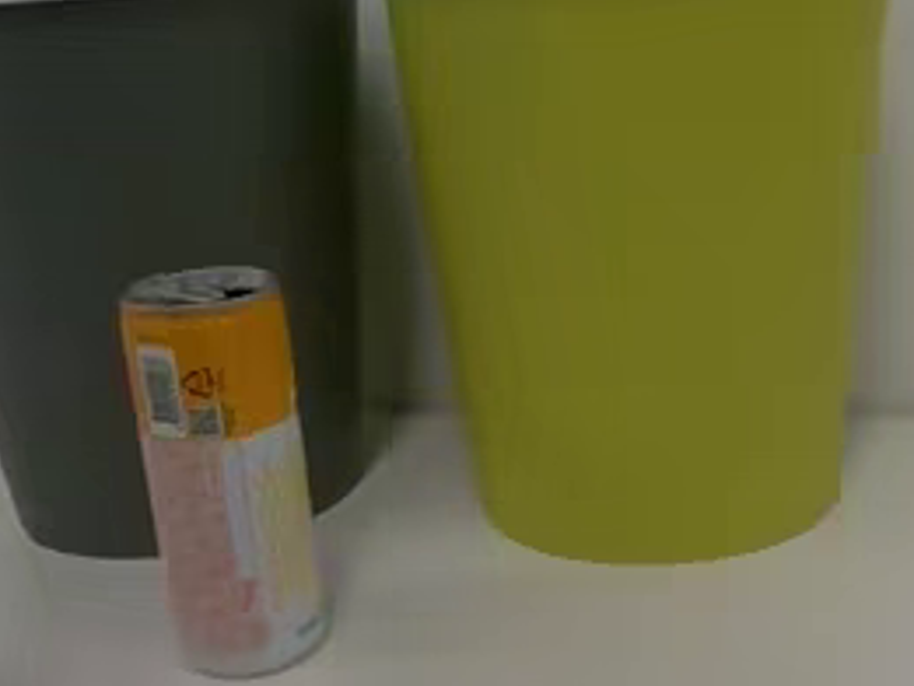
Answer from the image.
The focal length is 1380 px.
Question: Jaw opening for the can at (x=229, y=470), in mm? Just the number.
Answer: 51

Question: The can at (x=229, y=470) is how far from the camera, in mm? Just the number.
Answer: 447

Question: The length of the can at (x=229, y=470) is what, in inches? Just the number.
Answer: 5.5

